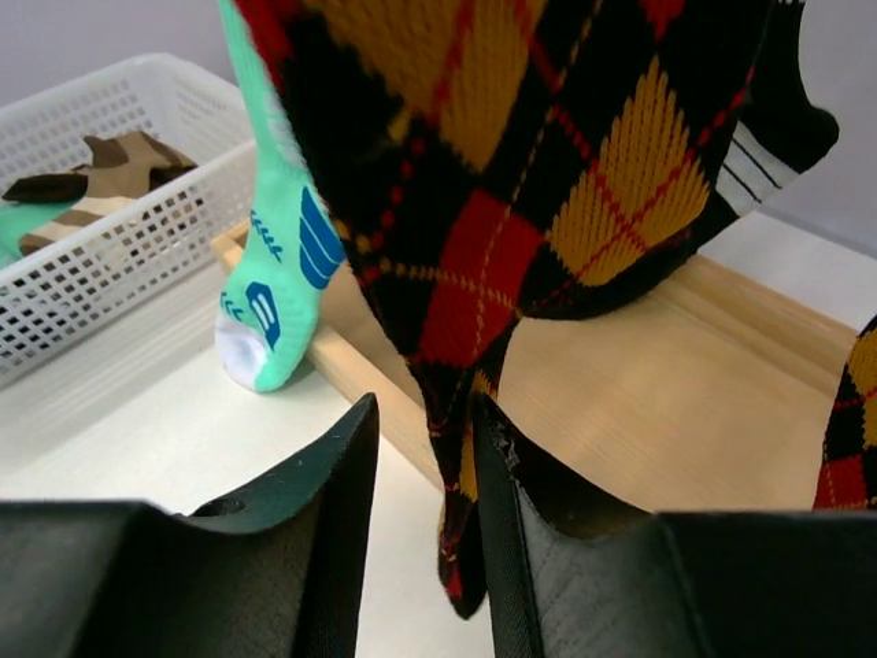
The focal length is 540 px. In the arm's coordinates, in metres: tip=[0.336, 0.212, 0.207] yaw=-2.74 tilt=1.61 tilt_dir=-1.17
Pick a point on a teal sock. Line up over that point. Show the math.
Teal sock: pixel (269, 302)
Spot straight below the gripper: (456, 607)
Error right in the image ≈ -0.120 m
Error up in the image ≈ 0.178 m
Image right, in the arm's axes = (cos(yaw), sin(yaw)) = (cos(-2.74), sin(-2.74)) = (-0.920, -0.391)
Image up, in the arm's axes = (-sin(yaw), cos(yaw)) = (0.391, -0.920)
Move = error right · image right + error up · image up = -0.120 · (-0.920, -0.391) + 0.178 · (0.391, -0.920) = (0.180, -0.117) m
Goal = tip + move = (0.336, 0.212) + (0.180, -0.117) = (0.516, 0.095) m
Distance to move = √(0.180² + (-0.117)²) = 0.215 m
Already lined up (within 0.02 m)? 0.215 ≥ 0.02, so no
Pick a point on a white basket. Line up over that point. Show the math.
White basket: pixel (89, 277)
Spot straight below the gripper: (456, 607)
Error right in the image ≈ -0.270 m
Error up in the image ≈ 0.219 m
Image right, in the arm's axes = (cos(yaw), sin(yaw)) = (cos(-2.74), sin(-2.74)) = (-0.920, -0.391)
Image up, in the arm's axes = (-sin(yaw), cos(yaw)) = (0.391, -0.920)
Move = error right · image right + error up · image up = -0.270 · (-0.920, -0.391) + 0.219 · (0.391, -0.920) = (0.334, -0.096) m
Goal = tip + move = (0.336, 0.212) + (0.334, -0.096) = (0.670, 0.116) m
Distance to move = √(0.334² + (-0.096)²) = 0.348 m
Already lined up (within 0.02 m)? 0.348 ≥ 0.02, so no
